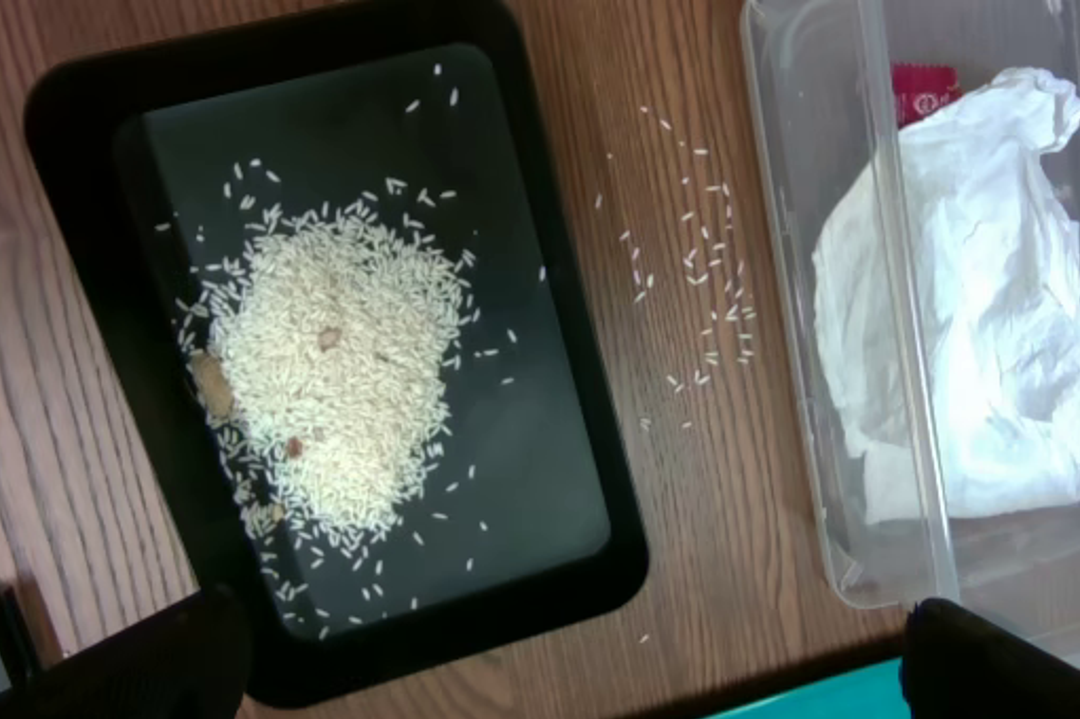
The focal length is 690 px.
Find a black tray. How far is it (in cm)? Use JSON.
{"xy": [288, 91], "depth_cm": 29.2}
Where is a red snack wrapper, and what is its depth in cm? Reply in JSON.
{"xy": [926, 87], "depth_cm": 29.2}
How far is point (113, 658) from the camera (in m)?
0.070
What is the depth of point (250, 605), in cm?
31.9
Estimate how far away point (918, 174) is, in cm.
30.1
